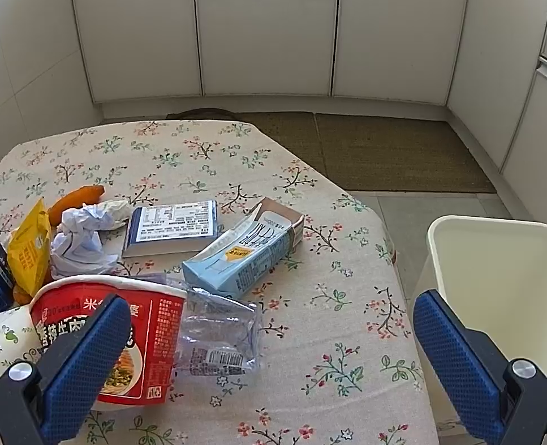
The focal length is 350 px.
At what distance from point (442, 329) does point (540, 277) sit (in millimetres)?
442

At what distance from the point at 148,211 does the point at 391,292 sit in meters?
0.266

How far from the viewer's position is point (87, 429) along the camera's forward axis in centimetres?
21.1

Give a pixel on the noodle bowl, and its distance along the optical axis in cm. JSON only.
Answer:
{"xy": [144, 335], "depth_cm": 21.3}

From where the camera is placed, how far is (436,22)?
830 millimetres

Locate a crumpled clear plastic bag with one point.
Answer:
(218, 335)

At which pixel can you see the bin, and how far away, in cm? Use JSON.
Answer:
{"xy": [516, 295], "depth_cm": 42.4}

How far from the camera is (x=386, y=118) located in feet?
3.562

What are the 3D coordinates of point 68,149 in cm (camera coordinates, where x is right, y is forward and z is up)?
(-32.3, 47.3, 11.0)

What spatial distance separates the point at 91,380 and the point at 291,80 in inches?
40.80

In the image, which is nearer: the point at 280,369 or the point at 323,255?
the point at 280,369

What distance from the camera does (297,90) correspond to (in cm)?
102.1

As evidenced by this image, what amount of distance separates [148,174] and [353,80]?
786 millimetres

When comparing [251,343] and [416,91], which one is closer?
[251,343]

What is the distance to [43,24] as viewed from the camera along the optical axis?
0.680 meters

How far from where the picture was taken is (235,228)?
1.122ft

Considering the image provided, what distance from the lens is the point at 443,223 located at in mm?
376

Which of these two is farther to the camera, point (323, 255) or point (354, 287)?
point (323, 255)

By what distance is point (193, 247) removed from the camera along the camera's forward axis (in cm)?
34.4

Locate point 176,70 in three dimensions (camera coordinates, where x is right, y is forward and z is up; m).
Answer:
(-0.299, 0.968, 0.462)

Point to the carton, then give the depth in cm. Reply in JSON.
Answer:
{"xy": [245, 259], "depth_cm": 29.8}
